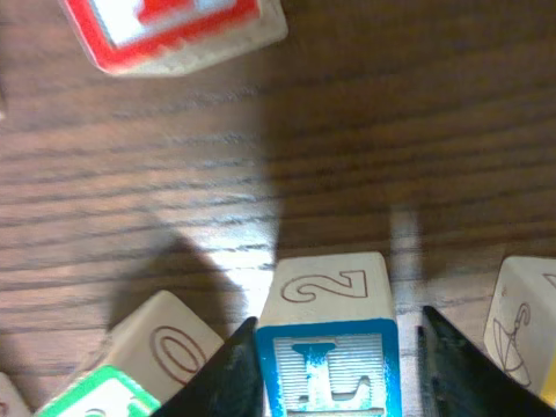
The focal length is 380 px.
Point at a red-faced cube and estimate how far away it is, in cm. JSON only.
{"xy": [147, 36], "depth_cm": 6.0}
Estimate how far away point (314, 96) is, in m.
0.092
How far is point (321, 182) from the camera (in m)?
0.099
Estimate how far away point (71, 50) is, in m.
0.090
